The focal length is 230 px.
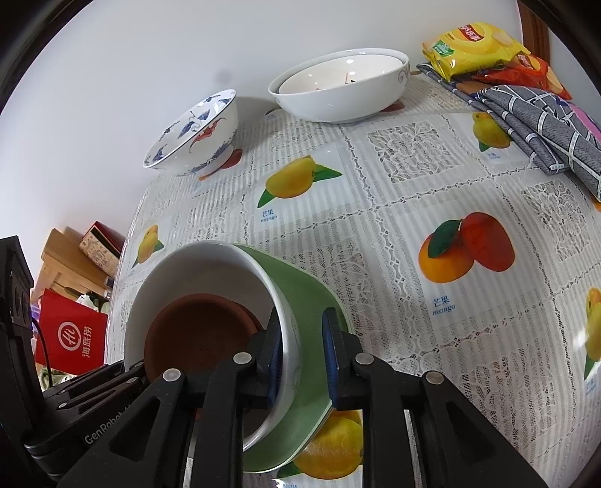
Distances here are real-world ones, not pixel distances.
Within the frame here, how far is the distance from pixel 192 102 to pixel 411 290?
45.5 centimetres

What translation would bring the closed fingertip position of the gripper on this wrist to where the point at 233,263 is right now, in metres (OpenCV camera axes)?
(-0.043, -0.032, 0.003)

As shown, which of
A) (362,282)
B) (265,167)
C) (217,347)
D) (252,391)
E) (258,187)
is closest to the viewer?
(252,391)

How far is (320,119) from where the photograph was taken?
0.800 feet

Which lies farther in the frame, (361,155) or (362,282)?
(361,155)

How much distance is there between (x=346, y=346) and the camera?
8.6 cm

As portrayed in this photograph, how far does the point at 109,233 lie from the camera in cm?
54.0

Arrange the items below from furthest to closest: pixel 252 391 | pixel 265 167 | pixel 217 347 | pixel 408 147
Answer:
pixel 265 167, pixel 408 147, pixel 217 347, pixel 252 391

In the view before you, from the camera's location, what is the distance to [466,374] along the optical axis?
0.106 meters

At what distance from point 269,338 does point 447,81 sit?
0.414 meters

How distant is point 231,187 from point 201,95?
0.231 meters

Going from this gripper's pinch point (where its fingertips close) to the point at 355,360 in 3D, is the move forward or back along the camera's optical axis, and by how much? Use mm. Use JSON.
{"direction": "back", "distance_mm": 53}

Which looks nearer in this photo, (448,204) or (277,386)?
(277,386)

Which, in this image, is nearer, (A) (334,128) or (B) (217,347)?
(B) (217,347)

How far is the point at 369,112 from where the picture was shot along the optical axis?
0.226 metres

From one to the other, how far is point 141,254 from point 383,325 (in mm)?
344

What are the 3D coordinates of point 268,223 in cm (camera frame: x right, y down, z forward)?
(-3.5, -3.1, 22.0)

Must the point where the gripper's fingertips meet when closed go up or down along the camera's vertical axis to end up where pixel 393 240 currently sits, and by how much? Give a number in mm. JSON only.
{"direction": "up", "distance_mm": 49}

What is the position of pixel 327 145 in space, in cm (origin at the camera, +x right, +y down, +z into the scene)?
(2.5, -12.5, 24.2)

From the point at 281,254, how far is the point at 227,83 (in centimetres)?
34.5

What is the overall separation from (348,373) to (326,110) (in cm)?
25.4

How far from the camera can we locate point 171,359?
4.19 inches

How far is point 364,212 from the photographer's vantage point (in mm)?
188

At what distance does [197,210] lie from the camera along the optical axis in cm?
28.1

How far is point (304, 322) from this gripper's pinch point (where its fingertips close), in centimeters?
2.6

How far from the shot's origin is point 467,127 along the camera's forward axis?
18.9 cm

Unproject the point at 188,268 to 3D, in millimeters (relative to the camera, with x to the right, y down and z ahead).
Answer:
(-75, 8, 137)
